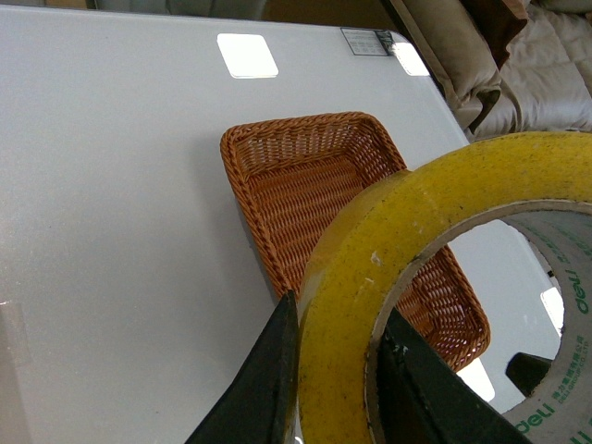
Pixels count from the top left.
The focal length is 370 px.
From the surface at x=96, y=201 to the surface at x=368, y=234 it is 39.2cm.
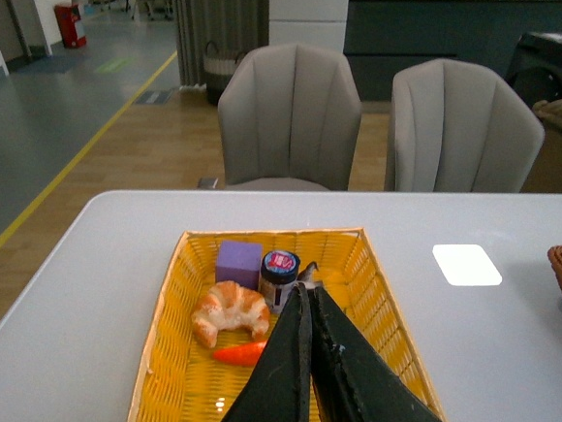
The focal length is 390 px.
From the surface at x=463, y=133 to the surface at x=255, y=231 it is 86.6cm.
